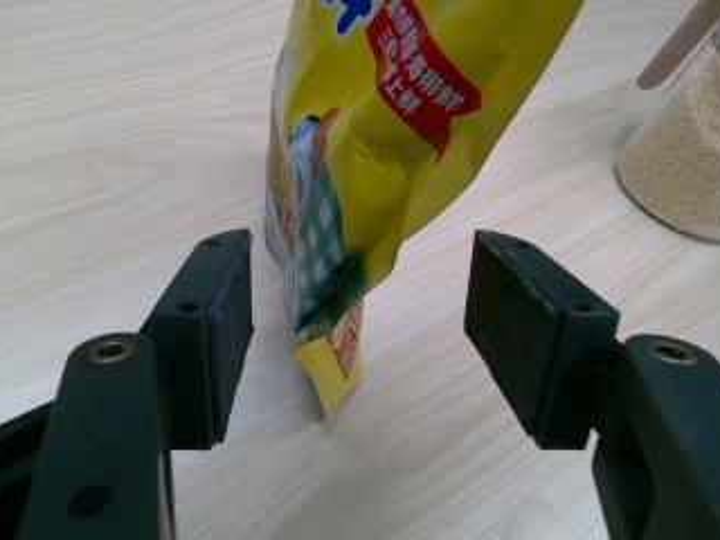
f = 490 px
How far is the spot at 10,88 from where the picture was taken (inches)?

9.2 inches

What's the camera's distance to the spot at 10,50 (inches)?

9.9 inches

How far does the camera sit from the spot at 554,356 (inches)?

3.1 inches

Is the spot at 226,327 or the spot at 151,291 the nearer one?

the spot at 226,327

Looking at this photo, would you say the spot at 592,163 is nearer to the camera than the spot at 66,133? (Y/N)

N

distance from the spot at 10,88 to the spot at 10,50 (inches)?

1.4 inches

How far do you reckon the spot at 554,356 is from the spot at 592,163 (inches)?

9.8 inches

